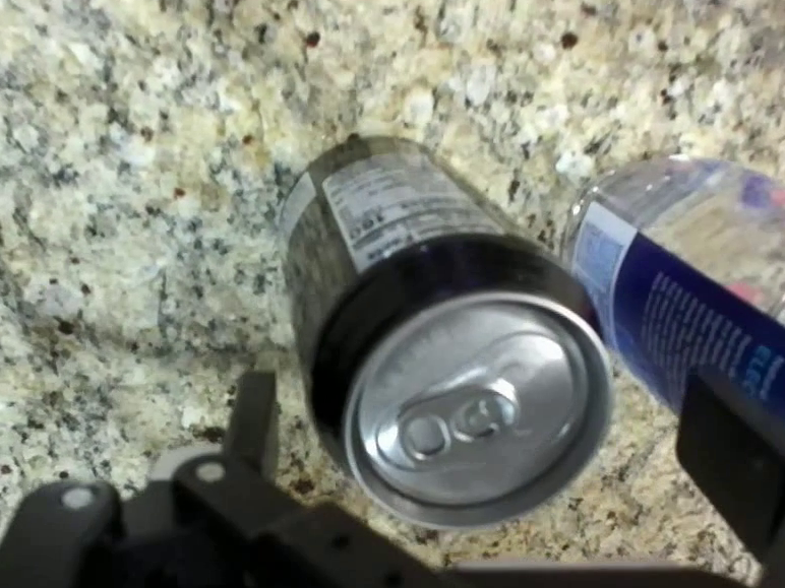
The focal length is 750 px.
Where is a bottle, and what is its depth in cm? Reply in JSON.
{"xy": [752, 281], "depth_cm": 17.3}
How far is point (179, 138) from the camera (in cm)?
22.9
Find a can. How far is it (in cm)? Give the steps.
Position in the image: (455, 363)
Edges: (327, 450), (519, 234)
Apparent size = √((519 − 327)² + (450 − 234)²) = 289 px
Physical size ≈ 5.7 cm
Distance from the camera = focal length × physical size ÷ apparent size = 750 × 5.7 ÷ 289 = 14.8 cm
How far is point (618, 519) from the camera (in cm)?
32.6
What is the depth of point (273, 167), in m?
0.236
